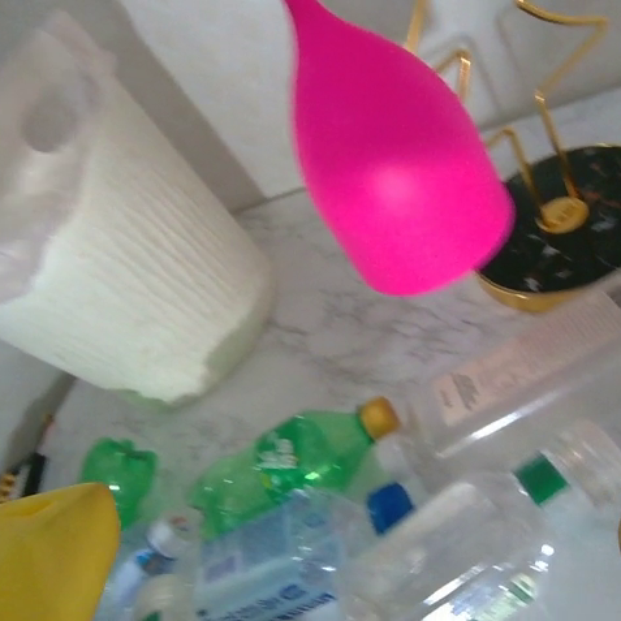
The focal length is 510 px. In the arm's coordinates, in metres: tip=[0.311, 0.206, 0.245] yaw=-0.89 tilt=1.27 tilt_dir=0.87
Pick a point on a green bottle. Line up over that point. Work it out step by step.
Green bottle: pixel (318, 448)
Where the gripper would land: below the image
Offset right in the image ≈ -0.137 m
Offset up in the image ≈ 0.136 m
Image right, in the arm's axes = (cos(yaw), sin(yaw)) = (cos(-0.89), sin(-0.89)) = (0.629, -0.777)
Image up, in the arm's axes = (-sin(yaw), cos(yaw)) = (0.777, 0.629)
Move = offset right * image right + offset up * image up = -0.137 * (0.629, -0.777) + 0.136 * (0.777, 0.629) = (0.019, 0.192) m
Goal = tip + move = (0.311, 0.206) + (0.019, 0.192) = (0.330, 0.398) m
Length of the move = sqrt(0.019^2 + 0.192^2) = 0.193 m
Lined up before moving (within 0.02 m)? 0.193 >= 0.02, so no
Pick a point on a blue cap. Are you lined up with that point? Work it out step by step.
Blue cap: pixel (389, 504)
Where the gripper would land: below the image
Offset right in the image ≈ -0.091 m
Offset up in the image ≈ 0.092 m
Image right, in the arm's axes = (cos(yaw), sin(yaw)) = (cos(-0.89), sin(-0.89)) = (0.629, -0.777)
Image up, in the arm's axes = (-sin(yaw), cos(yaw)) = (0.777, 0.629)
Move = offset right * image right + offset up * image up = -0.091 * (0.629, -0.777) + 0.092 * (0.777, 0.629) = (0.014, 0.129) m
Goal = tip + move = (0.311, 0.206) + (0.014, 0.129) = (0.325, 0.335) m
Length of the move = sqrt(0.014^2 + 0.129^2) = 0.130 m
Lined up (within 0.02 m)? 0.130 >= 0.02, so no
